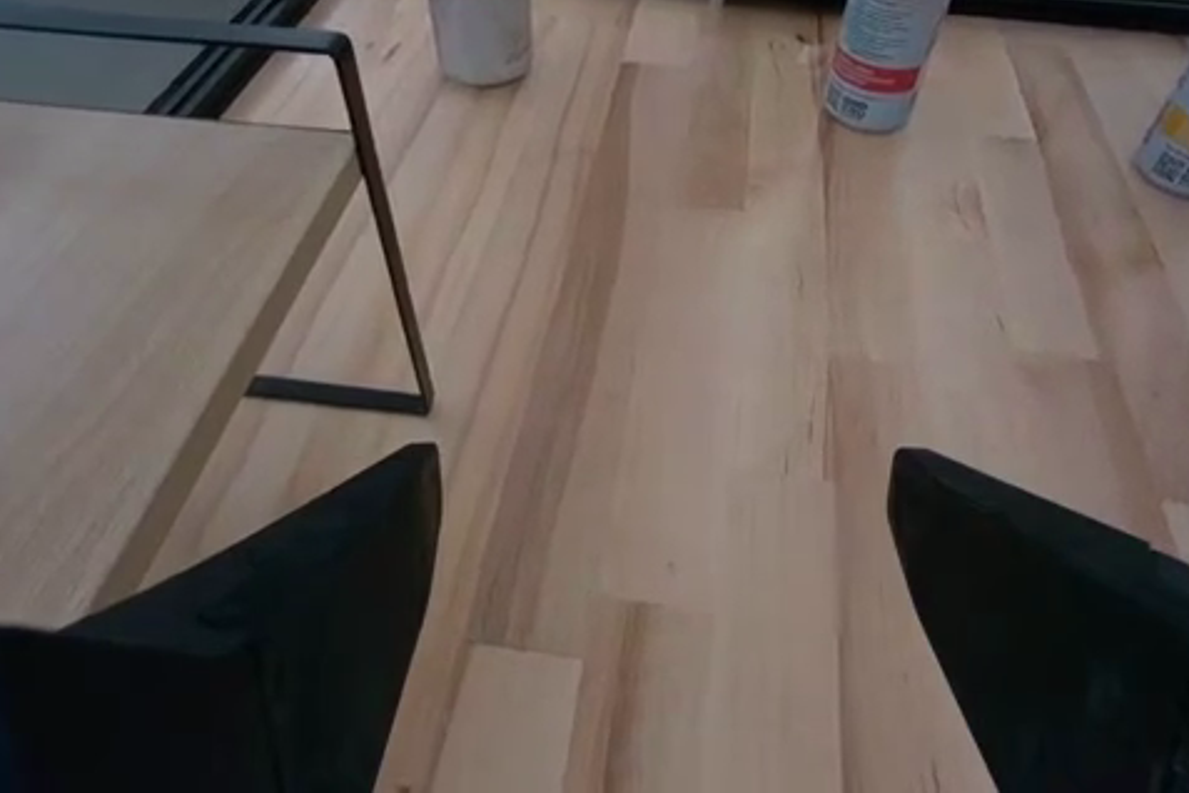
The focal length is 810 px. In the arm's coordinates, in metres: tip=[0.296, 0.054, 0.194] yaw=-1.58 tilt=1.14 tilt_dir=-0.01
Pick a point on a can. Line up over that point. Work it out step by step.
Can: pixel (898, 46)
Where the gripper would land: below the picture
Offset right in the picture ≈ 0.155 m
Offset up in the picture ≈ 0.399 m
Picture right, in the arm's axes = (cos(yaw), sin(yaw)) = (cos(-1.58), sin(-1.58)) = (-0.009, -1.000)
Picture up, in the arm's axes = (-sin(yaw), cos(yaw)) = (1.000, -0.009)
Move = offset right · picture right + offset up · picture up = 0.155 · (-0.009, -1.000) + 0.399 · (1.000, -0.009) = (0.398, -0.159) m
Target = tip + move = (0.296, 0.054) + (0.398, -0.159) = (0.694, -0.105) m
Length of the move = √(0.398² + (-0.159)²) = 0.429 m
Lined up to begin with (within 0.02 m)? 0.429 ≥ 0.02, so no
